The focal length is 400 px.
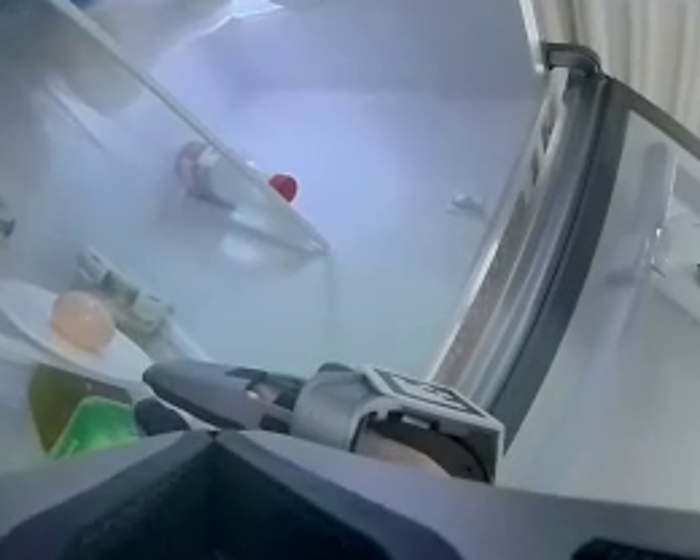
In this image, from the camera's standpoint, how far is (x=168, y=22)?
0.993ft

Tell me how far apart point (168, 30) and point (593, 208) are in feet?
1.345

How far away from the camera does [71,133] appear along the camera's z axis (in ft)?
1.325

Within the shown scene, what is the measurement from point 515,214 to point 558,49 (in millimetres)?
187

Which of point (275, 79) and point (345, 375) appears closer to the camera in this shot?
point (345, 375)

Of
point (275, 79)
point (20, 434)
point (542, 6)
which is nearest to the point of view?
point (542, 6)

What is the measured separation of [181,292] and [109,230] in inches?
5.68

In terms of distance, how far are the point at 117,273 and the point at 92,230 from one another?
137 mm

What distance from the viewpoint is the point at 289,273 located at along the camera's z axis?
1.450 ft

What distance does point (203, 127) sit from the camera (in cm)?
26.7

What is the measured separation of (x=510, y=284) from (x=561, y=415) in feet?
0.360

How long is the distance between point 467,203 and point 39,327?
1.245 feet

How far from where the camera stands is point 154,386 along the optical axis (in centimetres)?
21.8

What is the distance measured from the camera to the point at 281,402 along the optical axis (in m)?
0.204

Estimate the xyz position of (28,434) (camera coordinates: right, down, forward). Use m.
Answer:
(-0.393, 0.216, 0.401)

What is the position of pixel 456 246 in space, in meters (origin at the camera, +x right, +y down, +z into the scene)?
(0.097, -0.029, 0.381)

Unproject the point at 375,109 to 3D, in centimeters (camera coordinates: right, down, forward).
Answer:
(3.8, -20.5, 47.8)

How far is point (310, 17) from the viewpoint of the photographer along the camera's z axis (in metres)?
0.398

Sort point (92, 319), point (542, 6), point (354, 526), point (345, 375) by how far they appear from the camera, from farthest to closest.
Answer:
1. point (542, 6)
2. point (92, 319)
3. point (345, 375)
4. point (354, 526)

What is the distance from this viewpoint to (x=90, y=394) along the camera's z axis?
0.370 m

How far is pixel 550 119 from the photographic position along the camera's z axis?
387 mm

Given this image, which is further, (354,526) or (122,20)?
(122,20)

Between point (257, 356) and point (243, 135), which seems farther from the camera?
point (243, 135)
